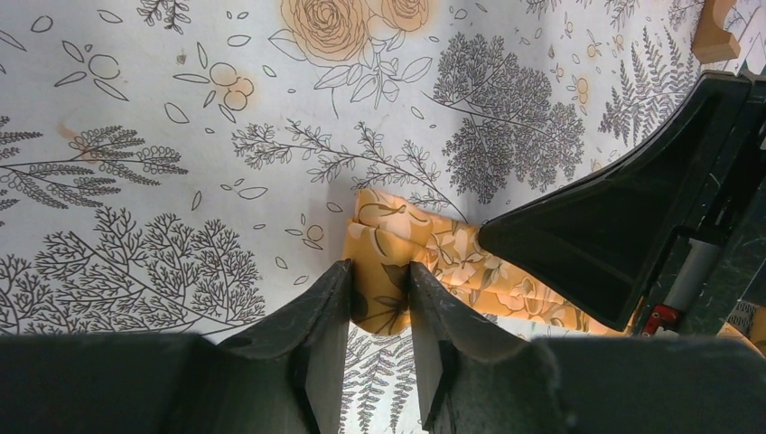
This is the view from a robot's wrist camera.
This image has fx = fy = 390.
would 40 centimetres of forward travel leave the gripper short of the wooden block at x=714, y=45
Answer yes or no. No.
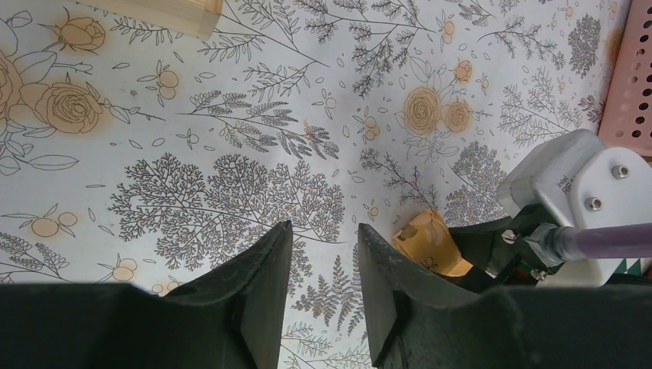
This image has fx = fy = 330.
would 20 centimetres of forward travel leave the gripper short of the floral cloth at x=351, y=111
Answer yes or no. No.
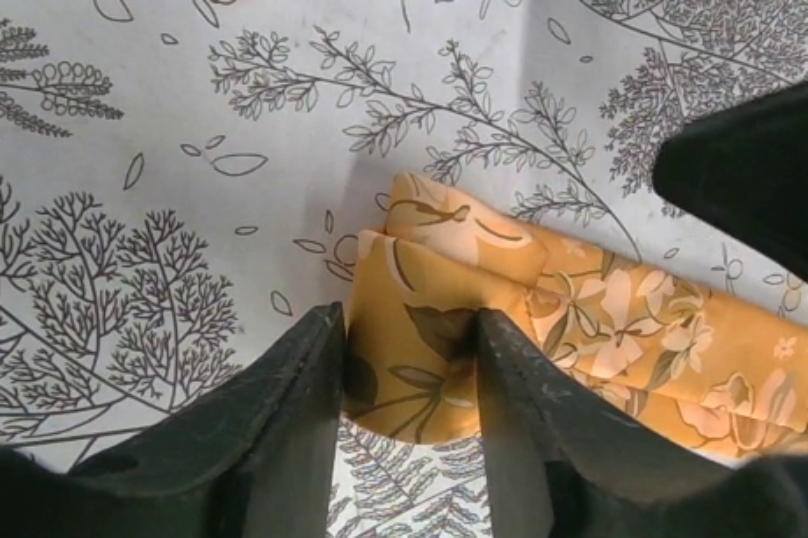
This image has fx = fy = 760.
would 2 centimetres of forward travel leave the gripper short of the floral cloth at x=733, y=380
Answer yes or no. Yes.
